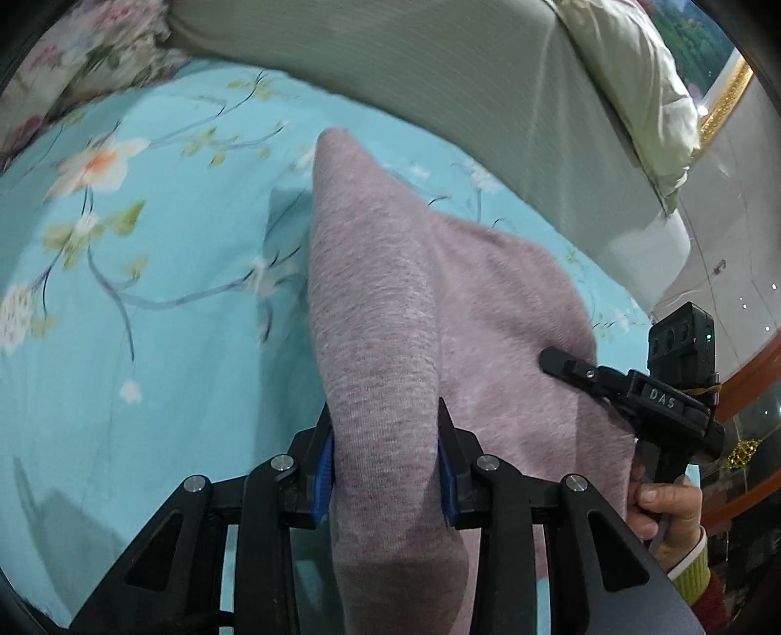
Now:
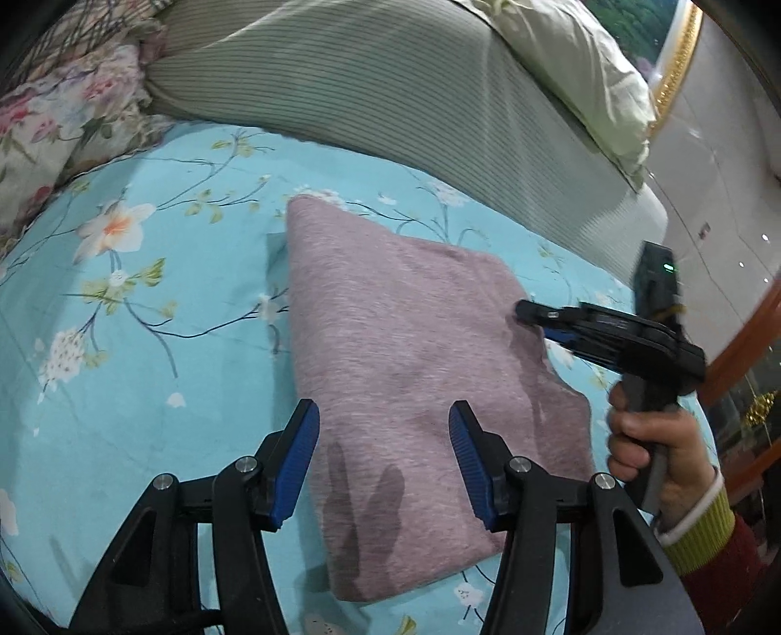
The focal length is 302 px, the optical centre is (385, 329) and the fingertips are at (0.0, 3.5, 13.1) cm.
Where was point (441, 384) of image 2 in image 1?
[479, 408]
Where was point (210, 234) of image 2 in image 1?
[205, 179]
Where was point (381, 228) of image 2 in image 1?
[415, 198]
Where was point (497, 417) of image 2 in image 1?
[538, 450]
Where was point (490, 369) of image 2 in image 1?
[531, 387]
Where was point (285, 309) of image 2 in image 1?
[286, 281]
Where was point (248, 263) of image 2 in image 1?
[246, 219]
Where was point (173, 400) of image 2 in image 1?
[127, 392]
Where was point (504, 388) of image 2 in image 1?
[547, 412]
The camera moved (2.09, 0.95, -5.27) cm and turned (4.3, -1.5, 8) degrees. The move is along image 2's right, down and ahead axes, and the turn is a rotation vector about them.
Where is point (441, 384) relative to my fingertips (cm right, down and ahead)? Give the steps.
Same point in image 1: (479, 408)
Lens distortion: small
With the camera's turn undone = (479, 408) rotated by (-4.3, 1.5, -8) degrees = (502, 419)
Parallax in x = 502 - 441 = 61 px
Pixels from centre = 502 - 385 = 117 px
Depth = (focal length * move right - pixels from centre * move ahead) / parallax = (302 * 2.09 - 117 * (-5.27)) / 61 = (631.18 - (-616.59)) / 61 = 1247.77 / 61 = 20.5 cm
Right of the camera: about 3.9 cm
Down from the camera: about 3.9 cm
Offset = (right, down, depth) - fingertips = (3.9, 3.9, 20.5) - (0.0, 3.5, 13.1) = (3.9, 0.4, 7.4) cm
Would the fingertips close on that exact spot? no
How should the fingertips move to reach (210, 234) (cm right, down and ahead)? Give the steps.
Same point in image 1: (205, 179)
Lens distortion: too large to triangulate
Depth: about 25.0 cm
Right of the camera: about -17.3 cm
Down from the camera: about -9.3 cm
Offset = (right, down, depth) - fingertips = (-17.3, -9.3, 25.0) - (0.0, 3.5, 13.1) = (-17.3, -12.8, 11.9) cm
Would the fingertips close on that exact spot? no
